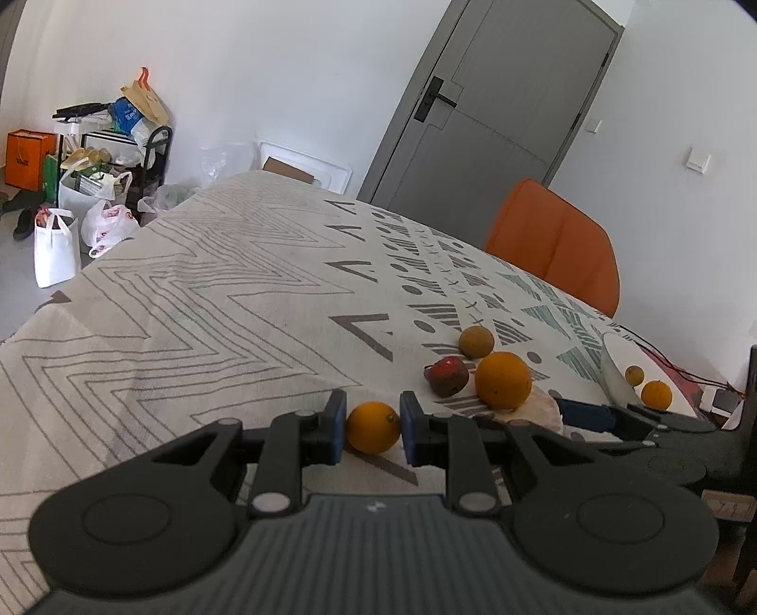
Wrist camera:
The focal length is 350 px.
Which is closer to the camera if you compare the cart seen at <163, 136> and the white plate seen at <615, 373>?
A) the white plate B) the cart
A
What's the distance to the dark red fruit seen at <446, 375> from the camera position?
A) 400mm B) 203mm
B
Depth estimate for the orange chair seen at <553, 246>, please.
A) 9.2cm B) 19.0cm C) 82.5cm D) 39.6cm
C
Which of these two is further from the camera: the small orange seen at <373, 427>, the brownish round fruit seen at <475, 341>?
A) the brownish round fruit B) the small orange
A
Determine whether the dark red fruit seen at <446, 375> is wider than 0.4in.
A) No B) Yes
B
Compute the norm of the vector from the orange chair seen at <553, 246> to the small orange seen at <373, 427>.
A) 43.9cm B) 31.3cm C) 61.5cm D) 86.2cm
D
